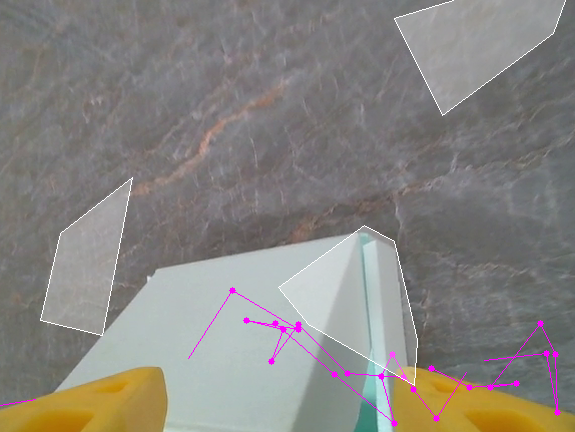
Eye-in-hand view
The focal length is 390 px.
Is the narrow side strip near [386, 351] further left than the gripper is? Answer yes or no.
no
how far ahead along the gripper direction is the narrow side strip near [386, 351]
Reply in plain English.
Moving straight along its axis, the tool tip reaches the level of the narrow side strip near [386, 351] after 0.065 m.
